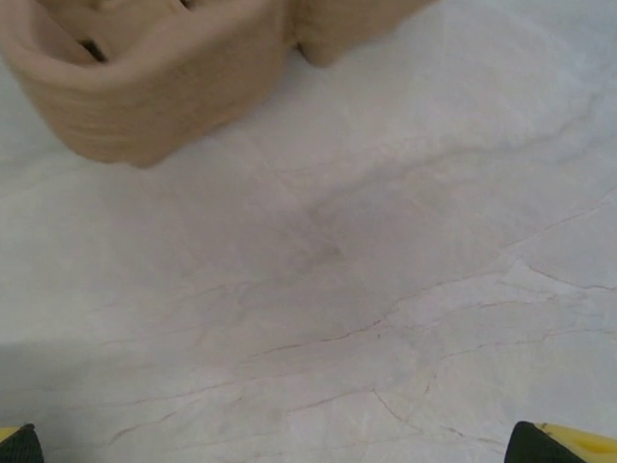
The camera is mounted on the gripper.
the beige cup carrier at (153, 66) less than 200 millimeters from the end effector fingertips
Yes.
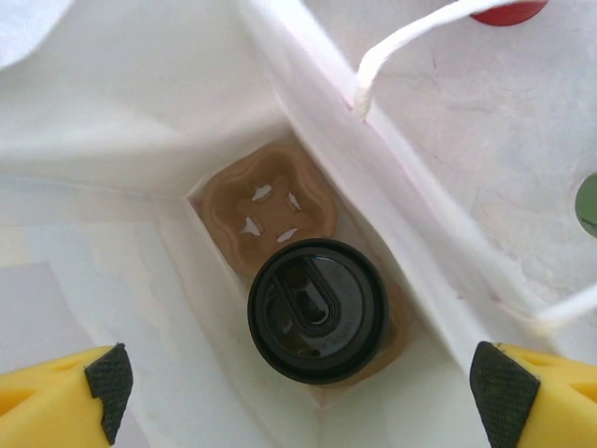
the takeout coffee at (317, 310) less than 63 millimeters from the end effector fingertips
No.
